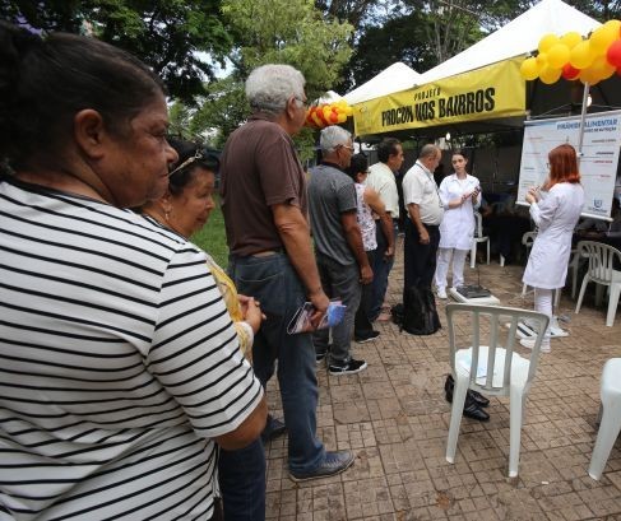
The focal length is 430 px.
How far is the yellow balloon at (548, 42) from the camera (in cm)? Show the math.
Endpoints: (538, 51), (558, 35)
Actual size ~ 24.6 cm
Size in pixels = sqrt((558 - 538)**2 + (51 - 35)**2) = 26 px
Depth = focal length * actual size / size in pixels = 430 * 24.6 / 26 = 406.8 cm
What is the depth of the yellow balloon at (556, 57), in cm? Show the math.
Endpoints: (558, 43), (558, 68)
Actual size ~ 23.7 cm
Size in pixels = 68 - 43 = 25 px
Depth = focal length * actual size / size in pixels = 430 * 23.7 / 25 = 407.6 cm
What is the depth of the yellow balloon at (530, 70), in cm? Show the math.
Endpoints: (530, 57), (530, 80)
Actual size ~ 23.8 cm
Size in pixels = 80 - 57 = 23 px
Depth = focal length * actual size / size in pixels = 430 * 23.8 / 23 = 445.0 cm
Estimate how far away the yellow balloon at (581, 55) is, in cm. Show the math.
Endpoints: (582, 40), (582, 69)
Actual size ~ 25.5 cm
Size in pixels = 69 - 40 = 29 px
Depth = focal length * actual size / size in pixels = 430 * 25.5 / 29 = 378.1 cm
